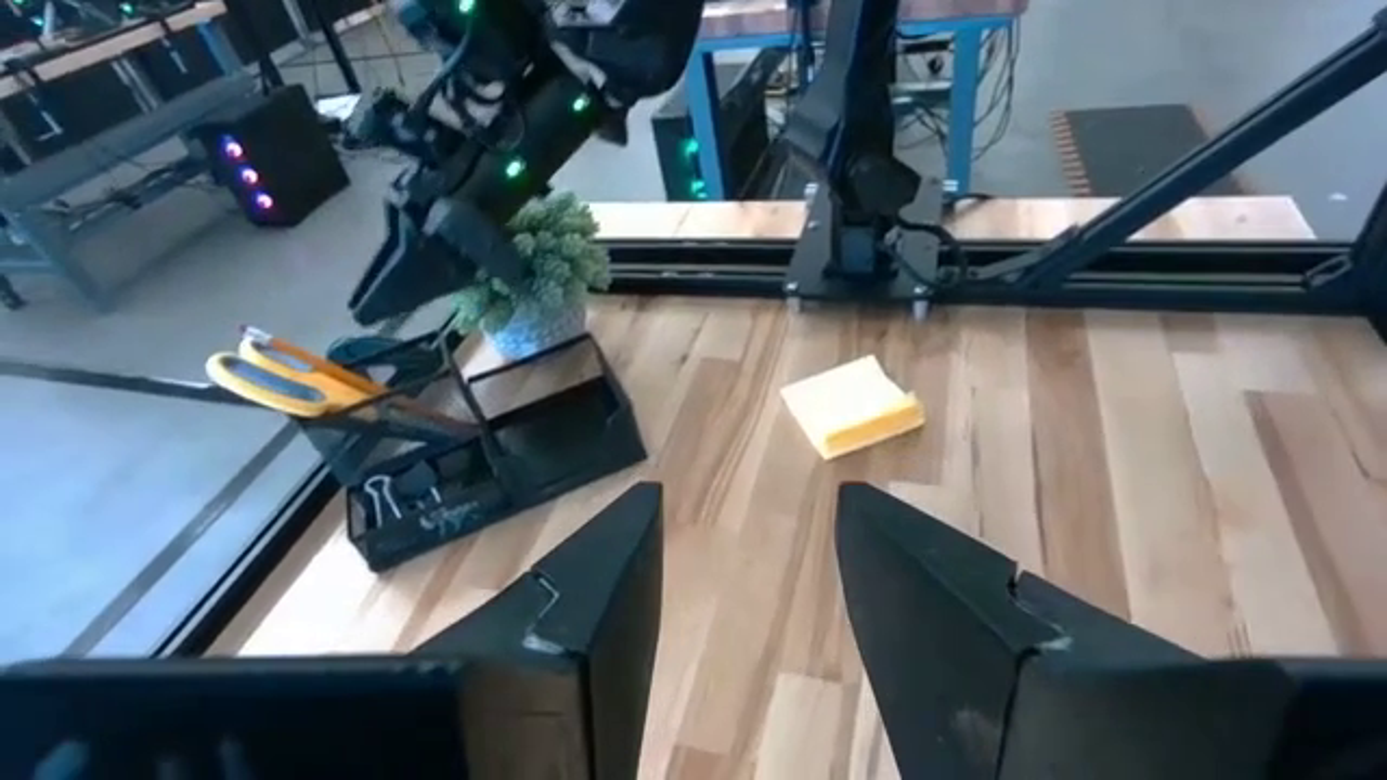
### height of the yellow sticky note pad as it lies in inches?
0.7 in

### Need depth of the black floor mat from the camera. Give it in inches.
94.6 in

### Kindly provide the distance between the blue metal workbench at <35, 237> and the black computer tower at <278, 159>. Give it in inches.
36.3 in

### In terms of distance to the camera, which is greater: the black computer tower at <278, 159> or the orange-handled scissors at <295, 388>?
the black computer tower

